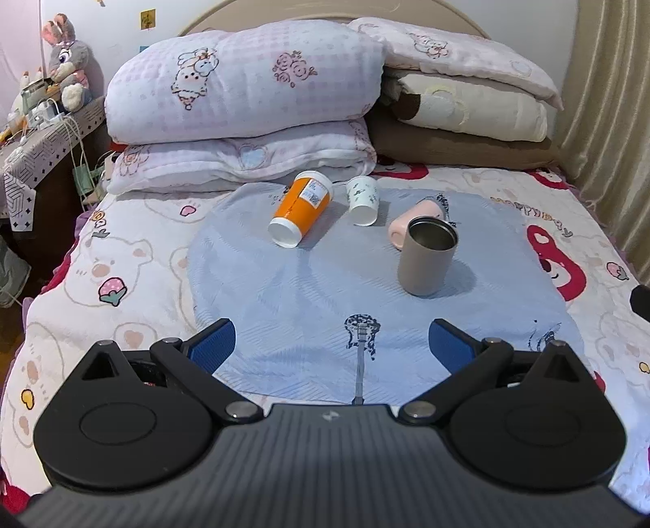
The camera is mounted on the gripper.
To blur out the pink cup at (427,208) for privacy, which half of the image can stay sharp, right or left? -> Left.
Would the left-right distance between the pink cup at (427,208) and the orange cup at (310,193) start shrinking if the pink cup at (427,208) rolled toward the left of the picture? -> Yes.
